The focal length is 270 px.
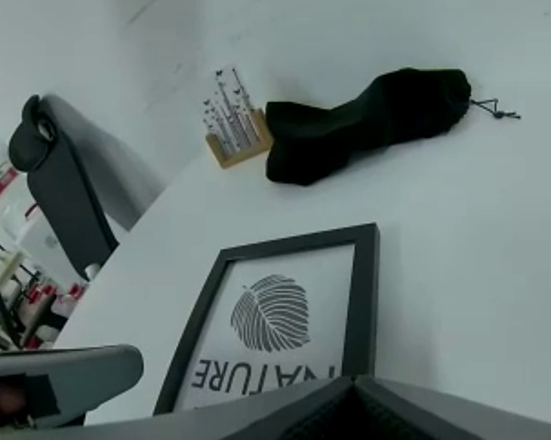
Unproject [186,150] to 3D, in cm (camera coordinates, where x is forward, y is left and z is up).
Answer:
(67.5, 21.7, 16.8)

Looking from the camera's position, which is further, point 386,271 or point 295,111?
point 295,111

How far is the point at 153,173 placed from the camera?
0.805 meters

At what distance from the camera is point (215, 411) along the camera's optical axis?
7.9cm

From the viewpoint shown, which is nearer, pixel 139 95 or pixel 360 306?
pixel 360 306

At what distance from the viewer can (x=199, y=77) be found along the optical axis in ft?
1.700

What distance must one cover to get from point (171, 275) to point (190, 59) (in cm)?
40.6

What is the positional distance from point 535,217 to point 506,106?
0.650 feet

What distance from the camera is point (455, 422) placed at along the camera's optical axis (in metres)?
0.055

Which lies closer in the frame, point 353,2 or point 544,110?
point 544,110

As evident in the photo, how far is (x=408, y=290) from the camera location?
0.161 meters

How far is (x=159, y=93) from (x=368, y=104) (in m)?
0.492

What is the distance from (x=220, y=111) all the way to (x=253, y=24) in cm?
14.9

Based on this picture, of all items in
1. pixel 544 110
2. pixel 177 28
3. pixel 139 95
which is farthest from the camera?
pixel 139 95

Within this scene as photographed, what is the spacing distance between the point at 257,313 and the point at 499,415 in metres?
0.169

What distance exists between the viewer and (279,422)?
7.1 centimetres

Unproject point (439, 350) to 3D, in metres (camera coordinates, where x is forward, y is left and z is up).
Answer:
(0.123, -0.088, -0.073)

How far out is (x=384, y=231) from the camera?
20.8cm

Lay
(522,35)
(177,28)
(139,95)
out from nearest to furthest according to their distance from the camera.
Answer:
1. (522,35)
2. (177,28)
3. (139,95)

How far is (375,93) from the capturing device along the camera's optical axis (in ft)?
0.924

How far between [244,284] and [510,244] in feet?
0.680

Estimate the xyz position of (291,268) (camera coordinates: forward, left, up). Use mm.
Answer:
(217, -12, -38)

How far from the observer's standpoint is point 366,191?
0.256 m
